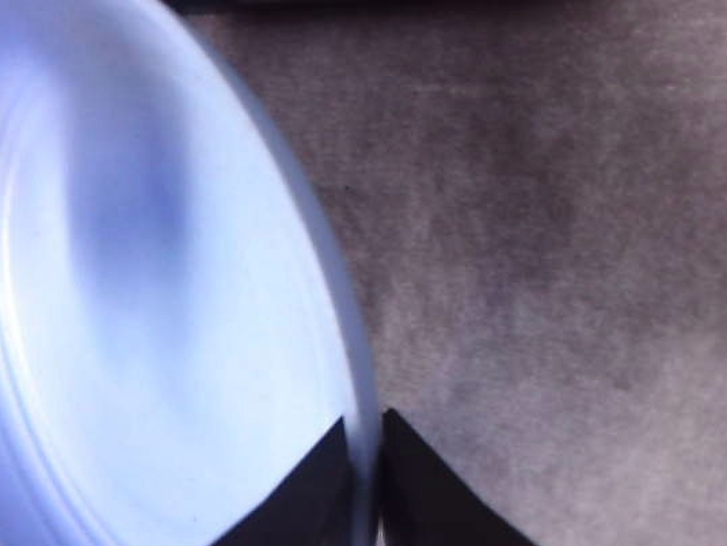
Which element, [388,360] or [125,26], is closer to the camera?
[125,26]

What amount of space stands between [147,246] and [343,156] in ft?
0.26

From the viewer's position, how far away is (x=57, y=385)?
0.682 ft

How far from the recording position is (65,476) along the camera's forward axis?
205 mm

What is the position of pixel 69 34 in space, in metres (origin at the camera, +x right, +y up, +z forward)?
(-0.070, 0.057, 0.149)

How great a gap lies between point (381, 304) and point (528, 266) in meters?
0.06

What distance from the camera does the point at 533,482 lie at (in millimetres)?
178

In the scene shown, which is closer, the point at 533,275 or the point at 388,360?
the point at 533,275

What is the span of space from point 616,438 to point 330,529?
0.11 metres

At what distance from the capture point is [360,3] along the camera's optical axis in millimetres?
208

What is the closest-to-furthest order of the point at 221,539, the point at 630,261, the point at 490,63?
1. the point at 221,539
2. the point at 630,261
3. the point at 490,63

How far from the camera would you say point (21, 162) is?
188 mm

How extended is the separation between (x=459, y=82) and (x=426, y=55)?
1.6cm

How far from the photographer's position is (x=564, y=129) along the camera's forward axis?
16.7cm

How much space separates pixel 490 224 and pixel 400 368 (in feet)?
0.19

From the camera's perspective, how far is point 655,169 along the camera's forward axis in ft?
0.50

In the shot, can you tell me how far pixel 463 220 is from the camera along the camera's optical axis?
0.617 feet

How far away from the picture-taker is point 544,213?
172 millimetres

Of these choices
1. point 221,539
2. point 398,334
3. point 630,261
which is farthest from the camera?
point 398,334

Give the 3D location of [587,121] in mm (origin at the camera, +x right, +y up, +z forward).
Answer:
(60, 40, 163)

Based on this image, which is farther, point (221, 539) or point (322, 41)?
point (322, 41)

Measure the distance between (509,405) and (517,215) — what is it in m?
0.06

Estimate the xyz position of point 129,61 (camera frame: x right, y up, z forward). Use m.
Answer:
(-0.054, 0.049, 0.145)
